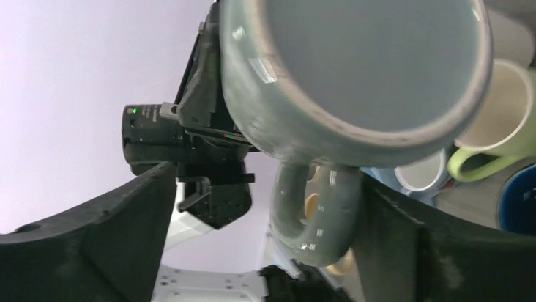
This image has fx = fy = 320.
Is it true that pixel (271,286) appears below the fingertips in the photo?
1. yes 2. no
1.

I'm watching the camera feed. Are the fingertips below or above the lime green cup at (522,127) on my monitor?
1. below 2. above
1.

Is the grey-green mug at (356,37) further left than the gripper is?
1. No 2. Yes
1.

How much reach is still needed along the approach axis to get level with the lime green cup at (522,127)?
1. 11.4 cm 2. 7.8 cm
2.

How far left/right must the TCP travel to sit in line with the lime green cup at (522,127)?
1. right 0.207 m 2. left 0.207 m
1.

